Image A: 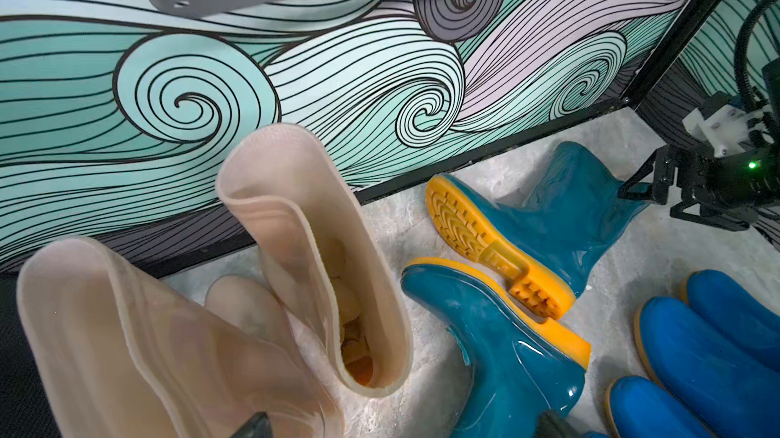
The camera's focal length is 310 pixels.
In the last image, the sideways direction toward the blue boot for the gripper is right.
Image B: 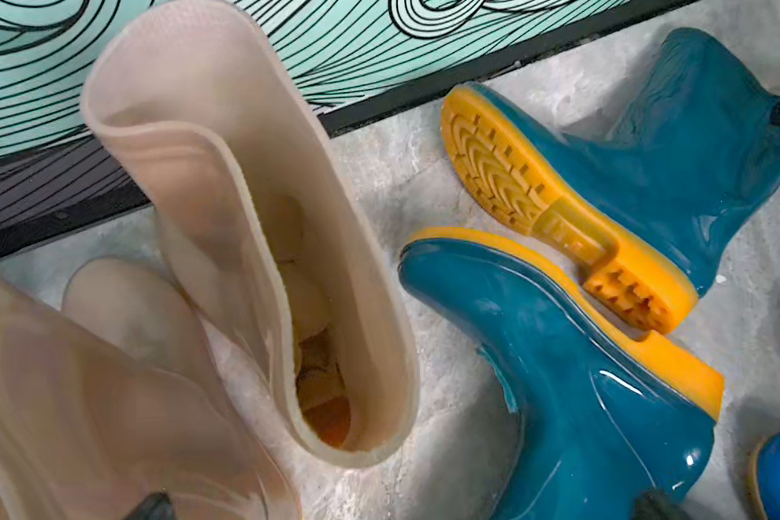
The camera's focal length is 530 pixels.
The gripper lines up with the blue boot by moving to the right.
